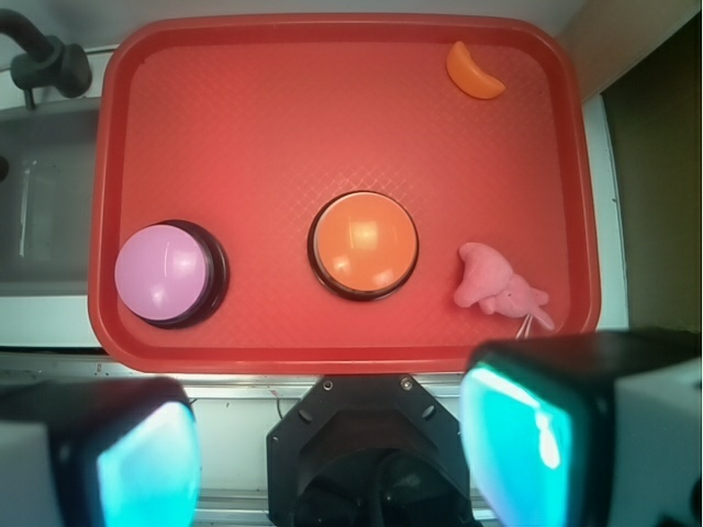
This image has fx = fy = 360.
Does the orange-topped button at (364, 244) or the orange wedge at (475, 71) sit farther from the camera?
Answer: the orange wedge
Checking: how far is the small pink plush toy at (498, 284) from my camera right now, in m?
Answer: 0.281 m
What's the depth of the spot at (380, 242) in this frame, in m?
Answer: 0.263 m
